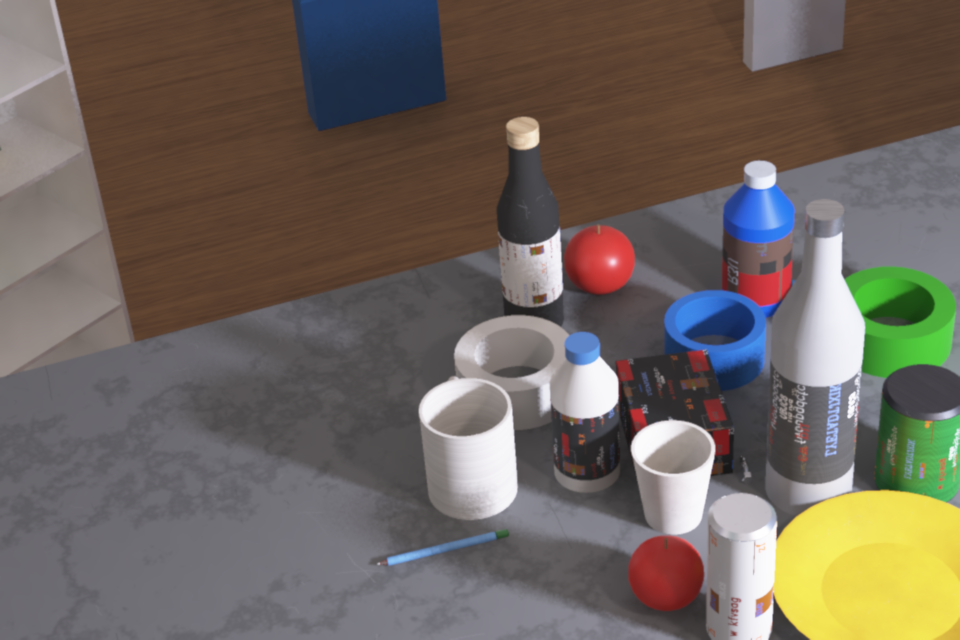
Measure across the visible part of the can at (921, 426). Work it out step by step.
Real span ~ 11.3 cm
Edge pixels: (915, 493), (927, 364)
Span in pixels = sqrt((927 - 915)**2 + (493 - 364)**2) = 130 px
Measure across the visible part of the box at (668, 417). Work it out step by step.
Real span ~ 9.7 cm
Edge pixels: (622, 423), (727, 410)
Span in pixels = sqrt((727 - 622)**2 + (423 - 410)**2) = 106 px
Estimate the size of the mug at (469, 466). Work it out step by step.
Real span ~ 12.5 cm
Edge pixels: (463, 378), (473, 519)
Span in pixels = sqrt((473 - 463)**2 + (519 - 378)**2) = 141 px
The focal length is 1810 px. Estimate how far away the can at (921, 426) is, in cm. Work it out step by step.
Depth = focal length * real span / span in pixels = 1810 * 11.3 / 130 = 157.3 cm
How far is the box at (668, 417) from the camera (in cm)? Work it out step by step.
Depth = focal length * real span / span in pixels = 1810 * 9.7 / 106 = 165.6 cm
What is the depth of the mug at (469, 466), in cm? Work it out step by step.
Depth = focal length * real span / span in pixels = 1810 * 12.5 / 141 = 160.5 cm
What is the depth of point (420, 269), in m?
1.921
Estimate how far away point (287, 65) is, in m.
4.180
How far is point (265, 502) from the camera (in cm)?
165.3
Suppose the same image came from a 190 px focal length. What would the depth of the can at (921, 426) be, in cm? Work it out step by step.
Depth = focal length * real span / span in pixels = 190 * 11.3 / 130 = 16.5 cm
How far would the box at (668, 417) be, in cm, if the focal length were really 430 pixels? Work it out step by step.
Depth = focal length * real span / span in pixels = 430 * 9.7 / 106 = 39.3 cm
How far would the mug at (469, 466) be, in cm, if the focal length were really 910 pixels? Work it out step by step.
Depth = focal length * real span / span in pixels = 910 * 12.5 / 141 = 80.7 cm
